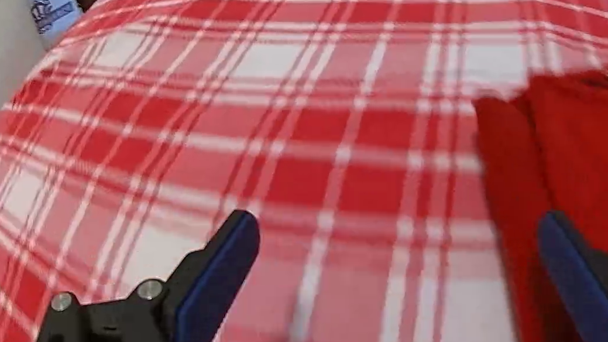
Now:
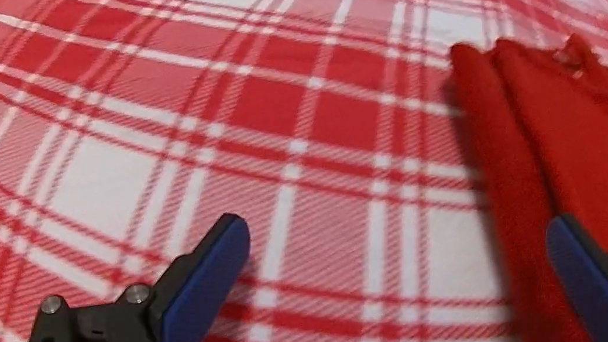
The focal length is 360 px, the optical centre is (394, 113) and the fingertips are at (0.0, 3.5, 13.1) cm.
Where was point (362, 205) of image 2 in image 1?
[382, 275]
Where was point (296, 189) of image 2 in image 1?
[322, 262]
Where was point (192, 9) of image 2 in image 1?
[231, 87]
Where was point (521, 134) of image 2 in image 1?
[552, 182]
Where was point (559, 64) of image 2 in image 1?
[606, 85]
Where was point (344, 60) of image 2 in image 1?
[373, 123]
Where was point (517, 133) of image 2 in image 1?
[548, 181]
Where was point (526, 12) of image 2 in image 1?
[574, 23]
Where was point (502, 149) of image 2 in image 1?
[530, 200]
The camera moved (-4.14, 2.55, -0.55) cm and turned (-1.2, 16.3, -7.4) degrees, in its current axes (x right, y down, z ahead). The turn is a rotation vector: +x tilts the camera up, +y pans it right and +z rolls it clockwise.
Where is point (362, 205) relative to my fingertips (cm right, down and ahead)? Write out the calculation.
Match in image 1: (382, 275)
Lens distortion: small
With the camera's turn undone = (382, 275) rotated by (1.2, -16.3, 7.4) degrees = (254, 266)
Disparity in x = 254 - 362 = -108 px
Pixels from centre = 254 - 394 = -140 px
Depth = (focal length * move right - pixels from centre * move ahead) / disparity = (360 * (-4.14) - (-140) * (-0.55)) / (-108) = (-1490.4 - 77) / (-108) = -1567.4 / (-108) = 14.5 cm
Right of the camera = (x - centre x) * depth / focal length = (362 - 394) * 14.5 / 360 = -1.3 cm
Down from the camera = (y - centre y) * depth / focal length = (205 - 113) * 14.5 / 360 = 3.7 cm
From the fingertips = (right, down, depth) - fingertips = (-1.3, 3.7, 14.5) - (0.0, 3.5, 13.1) = (-1.3, 0.2, 1.4) cm
Between the fingers? maybe
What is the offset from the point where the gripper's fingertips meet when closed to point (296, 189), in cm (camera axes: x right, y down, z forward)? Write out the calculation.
Match in image 1: (322, 262)
Lens distortion: large, but it mostly cancels out here
With the camera's turn undone = (322, 262) rotated by (1.2, -16.3, 7.4) degrees = (186, 251)
Disparity in x = 186 - 296 = -110 px
Pixels from centre = 186 - 394 = -208 px
Depth = (focal length * move right - pixels from centre * move ahead) / disparity = (360 * (-4.14) - (-208) * (-0.55)) / (-110) = (-1490.4 - 114.4) / (-110) = -1604.8 / (-110) = 14.6 cm
Right of the camera ~ -4.1 cm
Down from the camera ~ 3.2 cm
From the fingertips = (right, down, depth) - fingertips = (-4.1, 3.2, 14.6) - (0.0, 3.5, 13.1) = (-4.1, -0.3, 1.5) cm
Between the fingers? no
